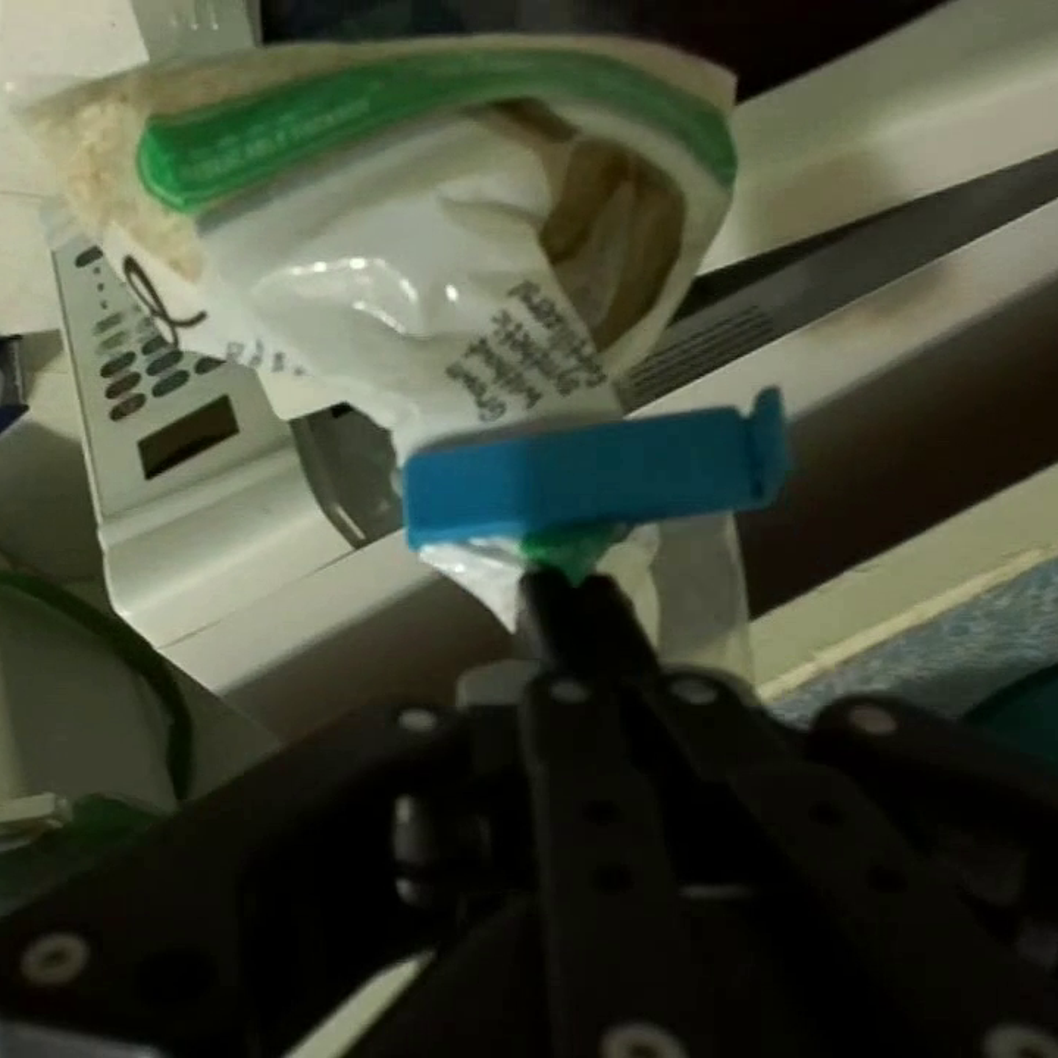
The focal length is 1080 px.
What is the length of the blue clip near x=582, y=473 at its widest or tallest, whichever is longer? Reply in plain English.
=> The longest side of the blue clip near x=582, y=473 is approximately 5.4 cm.
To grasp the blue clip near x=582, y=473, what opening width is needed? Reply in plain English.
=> Measured across, the blue clip near x=582, y=473 comes to 1.5 cm.
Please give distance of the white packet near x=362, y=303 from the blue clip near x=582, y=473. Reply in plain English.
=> The segment joining the white packet near x=362, y=303 and the blue clip near x=582, y=473 has a length of 3.9 cm.
